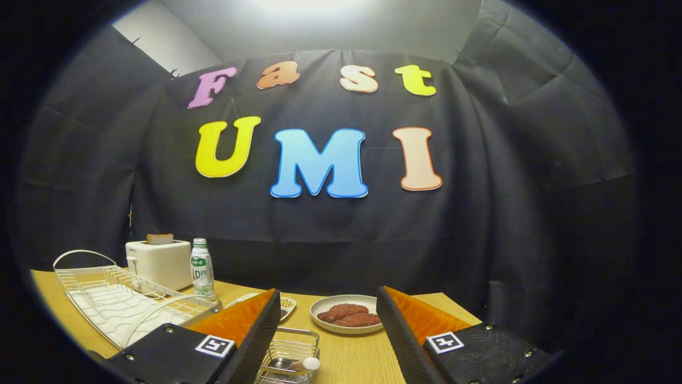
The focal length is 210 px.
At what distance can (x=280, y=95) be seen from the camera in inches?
33.80

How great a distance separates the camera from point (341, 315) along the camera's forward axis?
16.34 inches

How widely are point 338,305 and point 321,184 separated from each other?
18.65 inches

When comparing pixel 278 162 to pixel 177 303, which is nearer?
pixel 177 303

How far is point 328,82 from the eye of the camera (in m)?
0.88

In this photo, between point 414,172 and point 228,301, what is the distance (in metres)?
0.80

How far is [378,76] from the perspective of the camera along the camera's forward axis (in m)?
0.91

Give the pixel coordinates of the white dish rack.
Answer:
(123,297)

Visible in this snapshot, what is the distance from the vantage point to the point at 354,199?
763 mm

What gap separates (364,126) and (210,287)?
2.756 feet

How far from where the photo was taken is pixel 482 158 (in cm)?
73.1

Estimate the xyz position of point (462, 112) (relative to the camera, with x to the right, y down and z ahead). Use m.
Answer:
(0.559, -0.433, 0.803)

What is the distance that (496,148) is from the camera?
68.1 centimetres

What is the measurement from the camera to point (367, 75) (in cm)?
90.4

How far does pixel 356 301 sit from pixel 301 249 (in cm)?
29.6

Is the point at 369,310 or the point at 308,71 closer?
the point at 369,310

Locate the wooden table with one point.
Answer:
(356,382)

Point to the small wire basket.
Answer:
(289, 371)

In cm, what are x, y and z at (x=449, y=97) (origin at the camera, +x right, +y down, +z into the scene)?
(53.1, -53.9, 85.1)

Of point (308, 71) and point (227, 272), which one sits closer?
point (227, 272)
